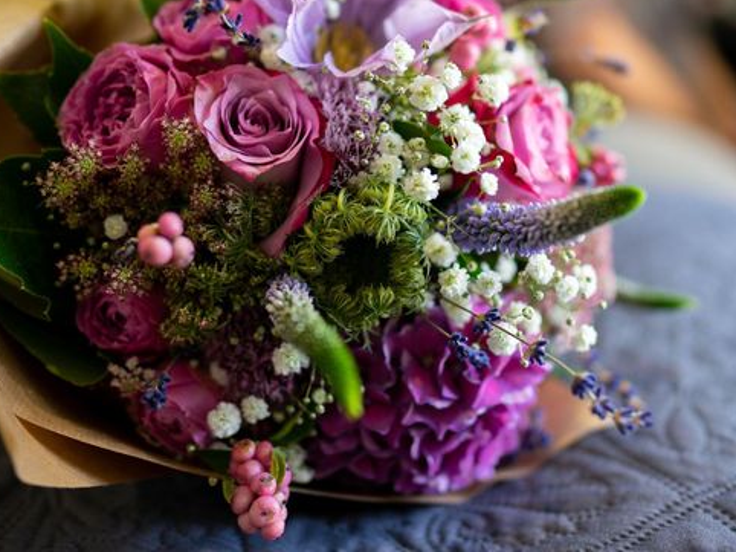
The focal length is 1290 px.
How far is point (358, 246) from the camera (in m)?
0.403
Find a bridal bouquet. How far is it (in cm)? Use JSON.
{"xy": [310, 210], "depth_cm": 40.2}
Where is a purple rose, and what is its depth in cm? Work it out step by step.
Position in the image: (264, 136)
Edges: (223, 69), (306, 216)
Apparent size = √((306 - 223)² + (216 - 69)²) = 169 px
Physical size ≈ 5.2 cm
Depth = focal length × physical size / apparent size = 1290 × 5.2 / 169 = 39.7 cm
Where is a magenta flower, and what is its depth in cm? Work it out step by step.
Position in the image: (428, 416)
Edges: (309, 453), (547, 373)
Apparent size = √((547 - 309)² + (453 - 373)²) = 251 px
Physical size ≈ 8.3 cm
Depth = focal length × physical size / apparent size = 1290 × 8.3 / 251 = 42.7 cm
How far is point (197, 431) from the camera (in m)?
0.412
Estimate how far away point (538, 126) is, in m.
0.428
